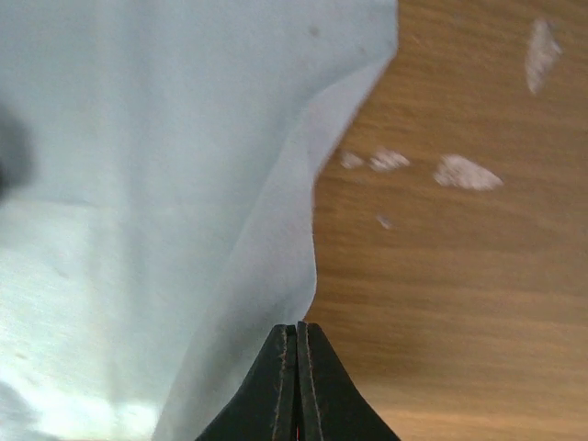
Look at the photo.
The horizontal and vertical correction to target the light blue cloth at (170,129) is 0.03 metres left and 0.05 metres up.
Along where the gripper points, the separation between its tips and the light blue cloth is 0.03 metres.
